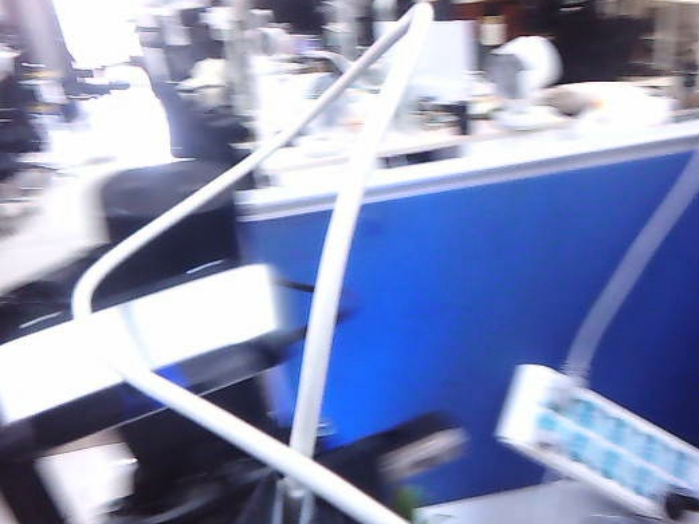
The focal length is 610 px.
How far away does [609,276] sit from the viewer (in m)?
0.68

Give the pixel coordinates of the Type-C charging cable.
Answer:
(344, 237)

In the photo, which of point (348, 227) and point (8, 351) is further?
point (8, 351)

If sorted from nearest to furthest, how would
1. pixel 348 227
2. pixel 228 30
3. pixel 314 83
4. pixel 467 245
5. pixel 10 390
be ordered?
pixel 348 227
pixel 10 390
pixel 467 245
pixel 314 83
pixel 228 30

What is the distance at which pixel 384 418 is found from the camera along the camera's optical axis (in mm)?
736

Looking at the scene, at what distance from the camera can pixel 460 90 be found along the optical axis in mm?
2331

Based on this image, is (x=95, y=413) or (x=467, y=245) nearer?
(x=95, y=413)

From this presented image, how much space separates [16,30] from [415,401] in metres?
4.78

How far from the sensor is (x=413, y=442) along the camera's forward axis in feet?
0.73

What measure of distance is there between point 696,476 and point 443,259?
0.41m

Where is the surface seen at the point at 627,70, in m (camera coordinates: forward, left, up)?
(3.719, -1.699, 1.174)

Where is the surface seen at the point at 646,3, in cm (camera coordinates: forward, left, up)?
(397.3, -194.3, 169.8)

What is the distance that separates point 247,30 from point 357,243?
3.36m

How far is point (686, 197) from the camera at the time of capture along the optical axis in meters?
0.65

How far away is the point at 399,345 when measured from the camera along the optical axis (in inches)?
27.09

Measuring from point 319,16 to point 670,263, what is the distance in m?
3.37

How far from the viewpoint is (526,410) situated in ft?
2.30

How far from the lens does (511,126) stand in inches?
88.07
